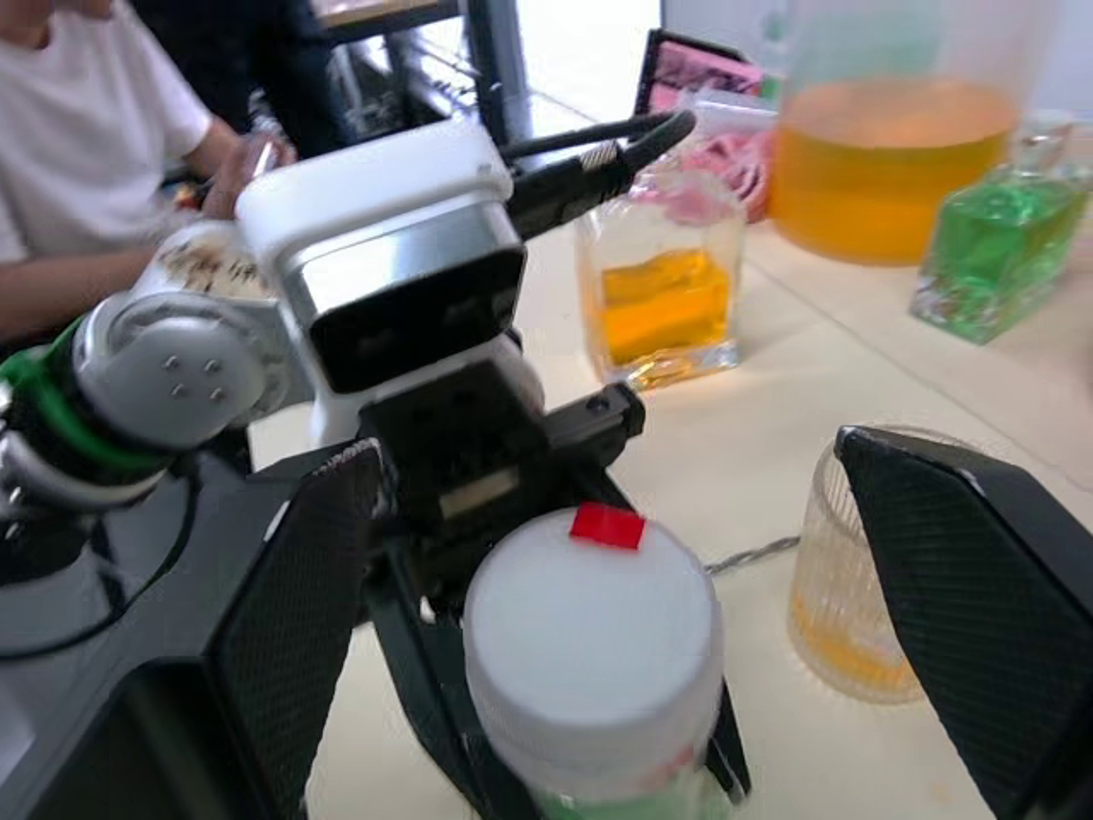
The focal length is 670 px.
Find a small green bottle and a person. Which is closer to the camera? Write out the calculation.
Small green bottle: at (991, 257), depth ~ 40.6 cm
Person: at (94, 152), depth ~ 91.3 cm
Depths: 40.6 < 91.3
Answer: small green bottle
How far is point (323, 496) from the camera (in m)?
0.080
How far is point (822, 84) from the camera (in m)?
0.476
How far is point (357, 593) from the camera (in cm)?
8.6
